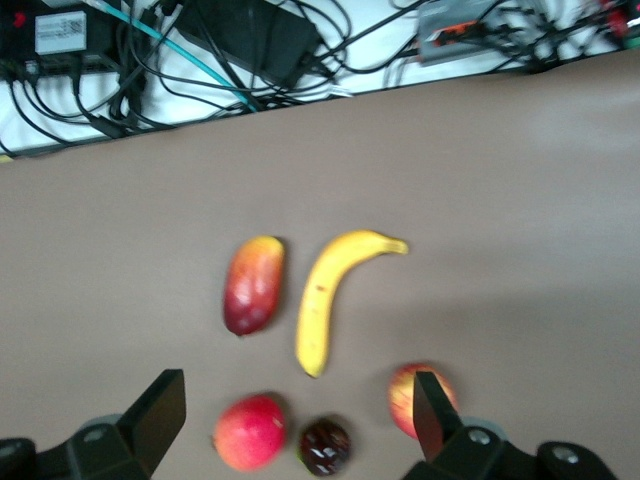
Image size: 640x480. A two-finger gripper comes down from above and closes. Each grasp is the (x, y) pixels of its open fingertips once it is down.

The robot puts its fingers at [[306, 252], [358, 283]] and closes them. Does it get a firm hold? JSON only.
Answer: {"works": true}

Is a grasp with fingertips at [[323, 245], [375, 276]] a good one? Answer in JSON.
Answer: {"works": false, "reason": "off_balance"}

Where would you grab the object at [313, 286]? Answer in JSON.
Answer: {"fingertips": [[305, 270], [343, 298]]}

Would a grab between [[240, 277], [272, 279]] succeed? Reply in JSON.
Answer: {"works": false, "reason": "too_narrow"}

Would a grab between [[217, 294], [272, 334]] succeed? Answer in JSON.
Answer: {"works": true}

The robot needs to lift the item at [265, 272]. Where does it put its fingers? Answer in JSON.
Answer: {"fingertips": [[223, 282], [289, 289]]}

